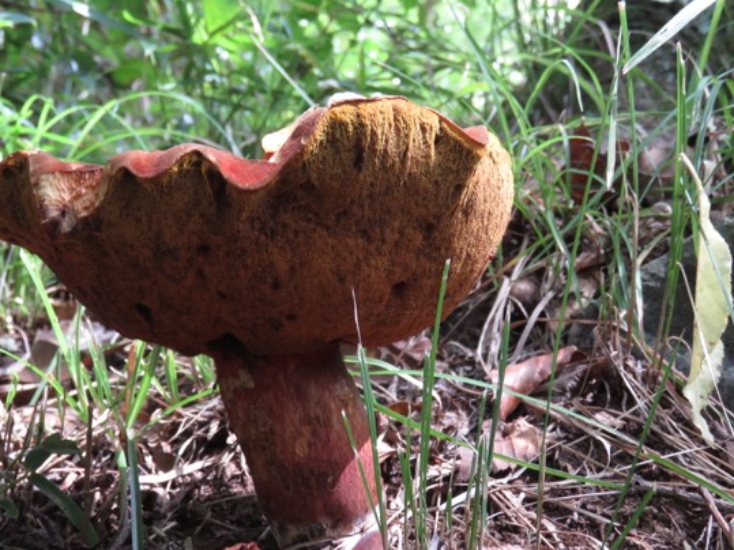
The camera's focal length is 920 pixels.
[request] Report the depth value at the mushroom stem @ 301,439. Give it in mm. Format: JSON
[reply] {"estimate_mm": 217}
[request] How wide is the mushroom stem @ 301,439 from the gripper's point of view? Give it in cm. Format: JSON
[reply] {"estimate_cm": 3.0}
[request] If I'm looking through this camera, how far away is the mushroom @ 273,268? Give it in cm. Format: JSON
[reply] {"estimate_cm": 18.6}
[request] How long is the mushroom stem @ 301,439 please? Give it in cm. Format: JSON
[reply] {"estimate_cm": 4.7}
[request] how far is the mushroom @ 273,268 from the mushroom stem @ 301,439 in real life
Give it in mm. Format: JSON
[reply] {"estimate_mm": 51}
